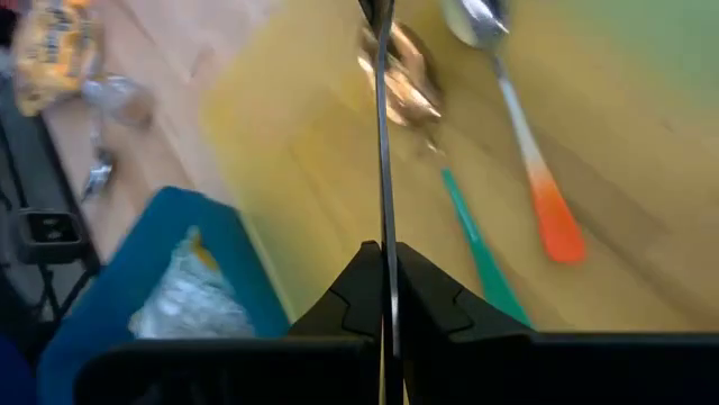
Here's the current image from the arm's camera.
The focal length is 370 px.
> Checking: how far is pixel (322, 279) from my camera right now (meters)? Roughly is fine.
About 0.23 meters
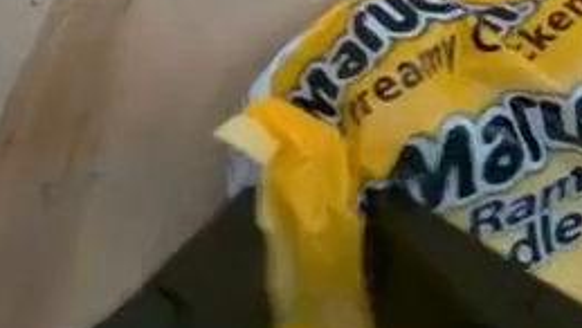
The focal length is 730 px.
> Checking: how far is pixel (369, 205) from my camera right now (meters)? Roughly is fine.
About 0.10 meters
